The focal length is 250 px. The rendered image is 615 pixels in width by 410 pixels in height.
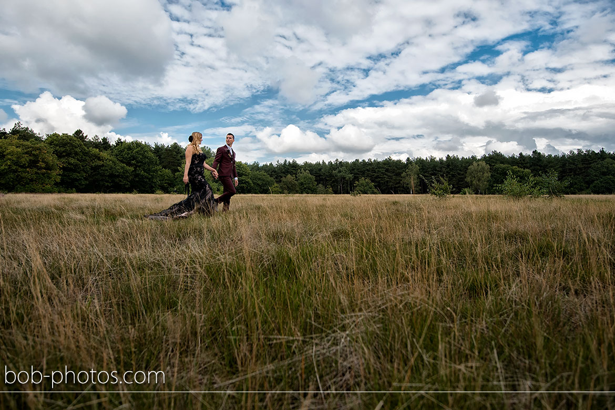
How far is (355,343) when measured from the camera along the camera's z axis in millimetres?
1330

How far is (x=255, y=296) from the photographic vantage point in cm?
173

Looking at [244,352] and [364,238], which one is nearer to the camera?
[244,352]

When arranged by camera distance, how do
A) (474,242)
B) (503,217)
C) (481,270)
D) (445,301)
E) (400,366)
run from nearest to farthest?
(400,366), (445,301), (481,270), (474,242), (503,217)

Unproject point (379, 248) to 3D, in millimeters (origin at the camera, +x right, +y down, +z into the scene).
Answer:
(838, 509, 2953)

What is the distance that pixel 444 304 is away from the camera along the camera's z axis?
172cm

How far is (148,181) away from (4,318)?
64671 millimetres

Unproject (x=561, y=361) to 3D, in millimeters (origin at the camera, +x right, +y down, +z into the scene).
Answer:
(1165, 720, 1168)

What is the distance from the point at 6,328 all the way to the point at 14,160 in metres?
50.6

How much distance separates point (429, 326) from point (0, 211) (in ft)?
34.7

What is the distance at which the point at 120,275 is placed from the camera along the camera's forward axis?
2.38 metres

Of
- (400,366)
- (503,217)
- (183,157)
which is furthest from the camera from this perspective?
(183,157)

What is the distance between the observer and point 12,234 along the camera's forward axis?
3879 mm

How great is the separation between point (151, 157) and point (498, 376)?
6773 centimetres

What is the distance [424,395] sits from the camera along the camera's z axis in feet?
3.38

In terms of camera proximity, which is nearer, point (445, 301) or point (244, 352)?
point (244, 352)

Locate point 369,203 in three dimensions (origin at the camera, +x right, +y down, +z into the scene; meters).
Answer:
(2.11, -0.04, 8.61)

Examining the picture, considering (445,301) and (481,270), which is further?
(481,270)

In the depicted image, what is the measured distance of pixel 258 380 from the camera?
46.0 inches

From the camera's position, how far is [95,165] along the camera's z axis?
48.8 m

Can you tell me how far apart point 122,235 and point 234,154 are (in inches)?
165

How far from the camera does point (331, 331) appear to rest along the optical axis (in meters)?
1.50

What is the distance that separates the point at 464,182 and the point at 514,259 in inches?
3357
